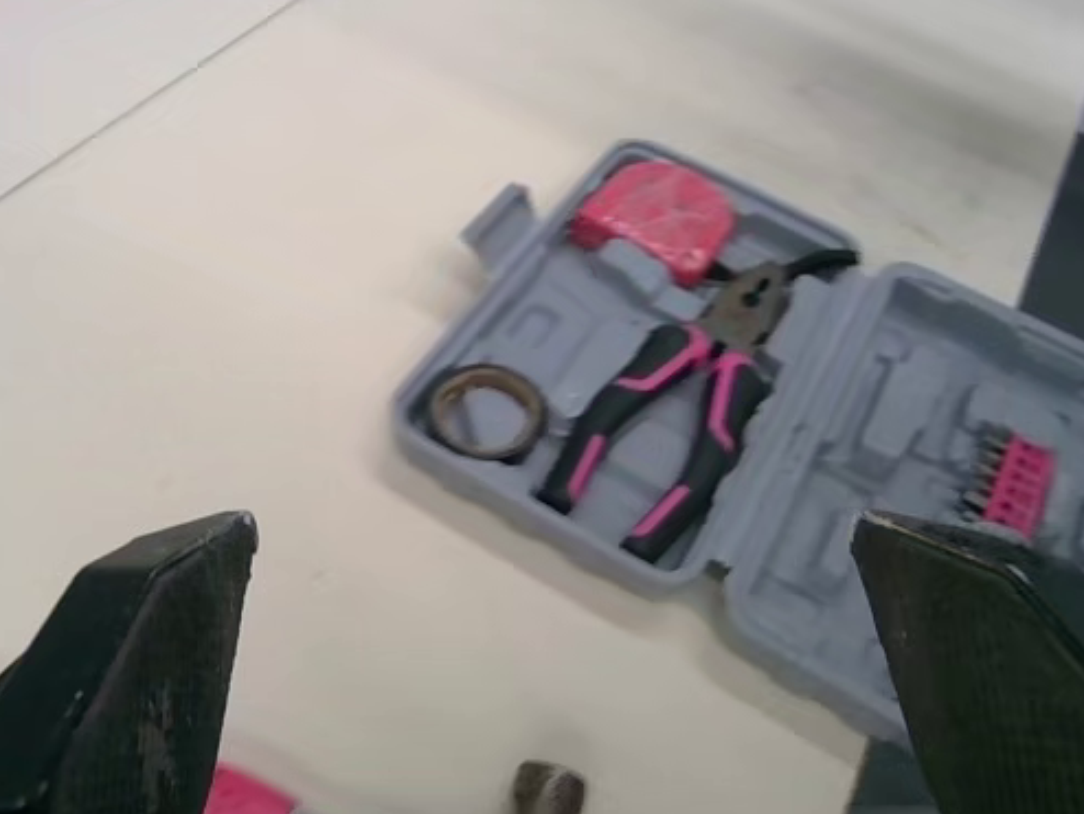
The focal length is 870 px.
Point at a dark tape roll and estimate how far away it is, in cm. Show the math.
Position in the image: (457, 382)
Opposite edges: (421, 396), (544, 426)
Size in the image = √((544 − 421)² + (426 − 396)²) = 127 px
True size ≈ 4.5 cm
Distance = focal length × true size ÷ size in the image = 870 × 4.5 ÷ 127 = 30.8 cm
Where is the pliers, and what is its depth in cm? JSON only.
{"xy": [720, 343], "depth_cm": 33.6}
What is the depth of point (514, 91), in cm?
43.0
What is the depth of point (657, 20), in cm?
47.8
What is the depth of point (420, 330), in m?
0.340
